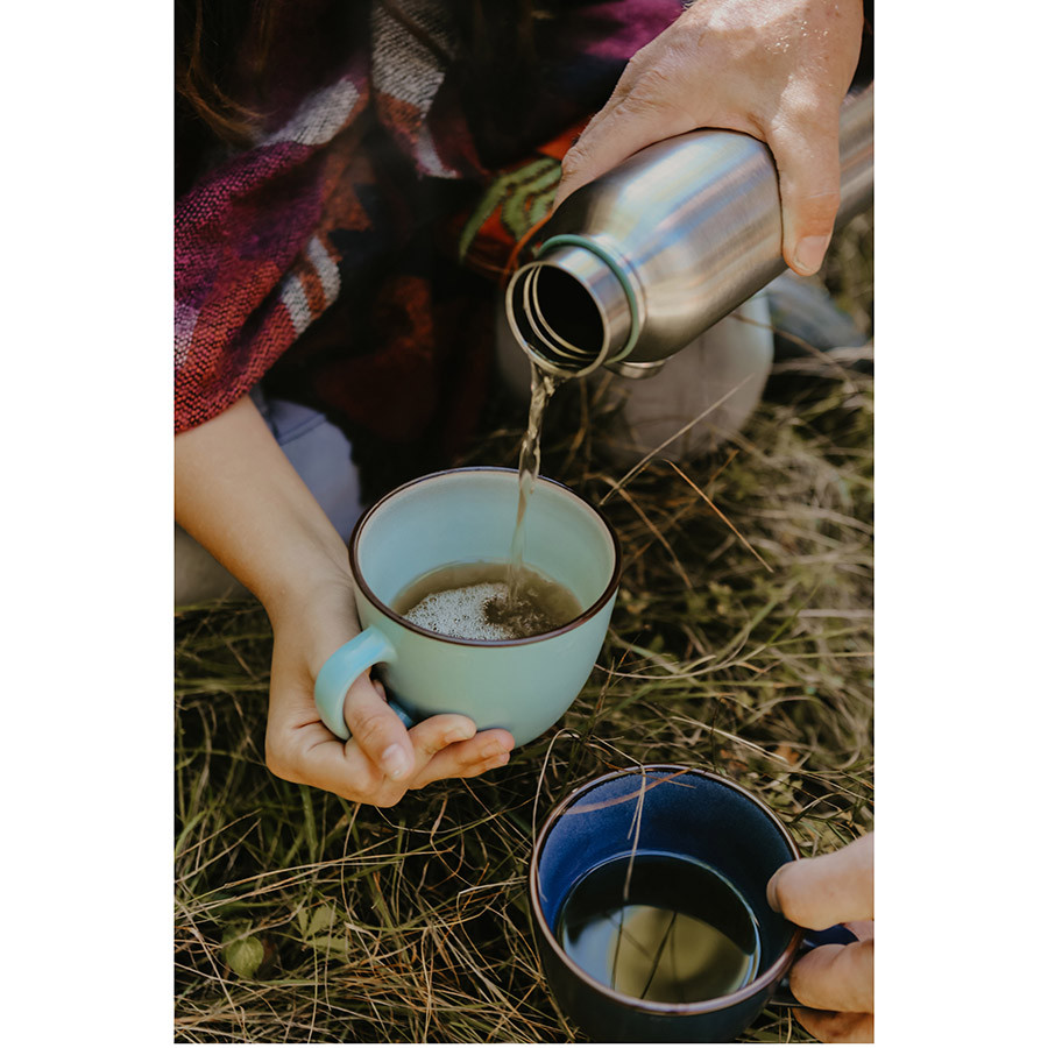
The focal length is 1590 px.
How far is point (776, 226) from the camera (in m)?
0.572
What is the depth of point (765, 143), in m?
0.570
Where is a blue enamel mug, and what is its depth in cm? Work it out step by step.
Location: (454, 660)
Endpoints: (317, 705), (603, 518)
Apparent size = sqrt((603 - 317)^2 + (705 - 518)^2) = 342 px
Actual size: about 12.0 cm
Depth = focal length * actual size / apparent size = 1590 * 12.0 / 342 = 55.8 cm
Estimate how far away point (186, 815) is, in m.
0.658
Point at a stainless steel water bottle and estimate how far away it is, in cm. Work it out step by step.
Location: (666, 248)
Endpoints: (516, 339), (872, 119)
Apparent size = sqrt((872 - 516)^2 + (339 - 119)^2) = 418 px
Actual size: about 14.3 cm
Depth = focal length * actual size / apparent size = 1590 * 14.3 / 418 = 54.4 cm
